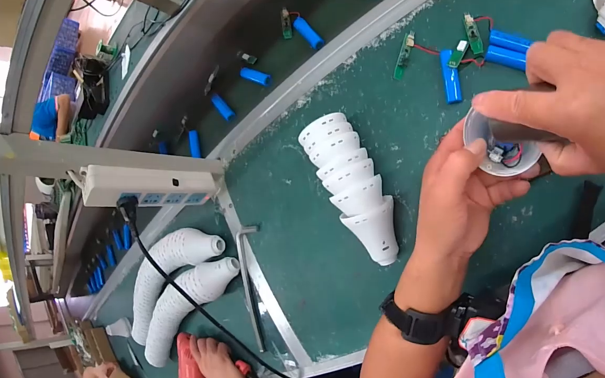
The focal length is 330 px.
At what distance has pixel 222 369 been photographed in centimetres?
52.2

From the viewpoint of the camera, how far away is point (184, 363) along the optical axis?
588 millimetres

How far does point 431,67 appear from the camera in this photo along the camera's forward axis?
35.7 centimetres

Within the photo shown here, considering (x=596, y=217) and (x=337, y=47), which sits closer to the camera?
(x=596, y=217)

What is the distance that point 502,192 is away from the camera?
0.782 feet

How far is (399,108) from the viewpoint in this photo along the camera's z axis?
15.03 inches

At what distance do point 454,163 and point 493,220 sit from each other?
0.558 ft

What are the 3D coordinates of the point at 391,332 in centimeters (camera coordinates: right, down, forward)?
(7.3, 13.4, 26.8)

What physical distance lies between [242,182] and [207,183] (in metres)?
0.06

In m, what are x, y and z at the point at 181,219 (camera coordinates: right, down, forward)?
(-0.260, 0.068, 0.654)

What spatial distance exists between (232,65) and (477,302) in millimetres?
532

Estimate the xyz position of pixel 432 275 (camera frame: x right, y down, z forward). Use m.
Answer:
(0.100, 0.072, 0.239)

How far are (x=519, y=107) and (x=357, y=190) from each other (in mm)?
216

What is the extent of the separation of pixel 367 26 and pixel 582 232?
0.39 metres

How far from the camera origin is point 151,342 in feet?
2.24

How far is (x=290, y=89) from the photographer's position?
0.48m

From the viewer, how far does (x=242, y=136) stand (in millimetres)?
543

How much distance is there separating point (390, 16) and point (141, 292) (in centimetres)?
76.7

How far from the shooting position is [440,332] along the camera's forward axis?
25.0 cm
